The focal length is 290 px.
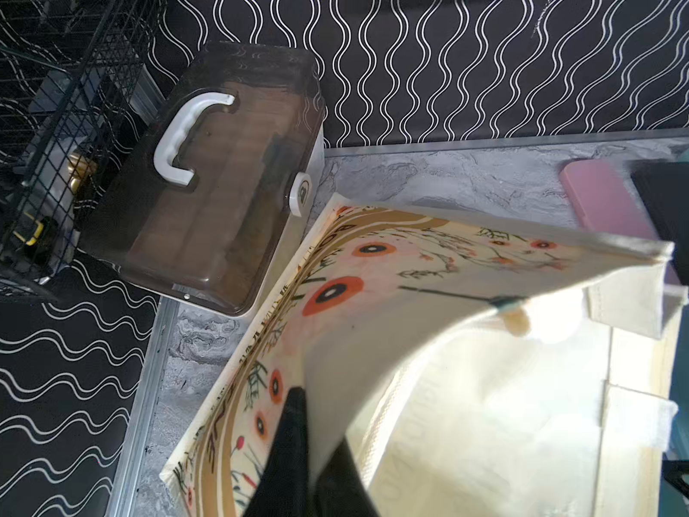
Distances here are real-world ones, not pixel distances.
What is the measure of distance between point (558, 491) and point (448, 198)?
0.38 metres

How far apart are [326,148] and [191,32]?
0.29 metres

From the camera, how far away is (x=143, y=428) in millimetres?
408

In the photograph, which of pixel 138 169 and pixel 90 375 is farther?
pixel 90 375

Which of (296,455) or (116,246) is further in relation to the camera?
(116,246)

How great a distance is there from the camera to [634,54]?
0.46 m

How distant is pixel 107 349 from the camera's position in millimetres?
389

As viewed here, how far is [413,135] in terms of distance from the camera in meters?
0.57

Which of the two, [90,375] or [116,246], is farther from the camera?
[90,375]

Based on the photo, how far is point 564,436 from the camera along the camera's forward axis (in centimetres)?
27.8

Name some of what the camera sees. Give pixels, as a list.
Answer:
- cream canvas bag (488, 425)

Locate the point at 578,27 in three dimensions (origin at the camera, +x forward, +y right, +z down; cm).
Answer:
(42.3, 32.3, -30.0)

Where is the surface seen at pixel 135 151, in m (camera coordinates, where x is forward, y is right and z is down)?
(0.312, -0.247, -0.119)

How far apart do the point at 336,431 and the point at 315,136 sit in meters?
0.39

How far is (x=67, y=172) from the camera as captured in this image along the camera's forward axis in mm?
167

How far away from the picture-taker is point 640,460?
0.28m

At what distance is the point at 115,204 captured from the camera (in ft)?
0.94

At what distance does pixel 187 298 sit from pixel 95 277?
0.19 m
